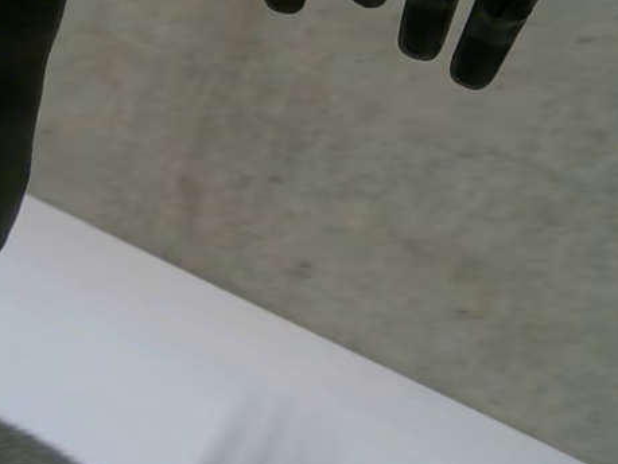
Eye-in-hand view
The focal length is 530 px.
i need the depth for the spot at x=32, y=318
a: 299 mm
b: 493 mm
c: 181 mm
Answer: b
How much distance separates the camera from the spot at x=373, y=77?
a: 638 mm
b: 1095 mm
Answer: a
How far into the scene is the spot at x=458, y=34, counting from the camera?
a: 93 mm
b: 175 mm
c: 615 mm
d: 328 mm
Answer: c
Which one's nearer, the spot at x=143, y=390 or the spot at x=607, y=46?
a: the spot at x=607, y=46
b: the spot at x=143, y=390
Answer: b
Find the depth of the spot at x=142, y=299.
a: 1178 mm
b: 608 mm
c: 2283 mm
d: 314 mm
Answer: b
Can you tell how far the spot at x=535, y=339 is from the camera?
a: 344 mm
b: 662 mm
Answer: b
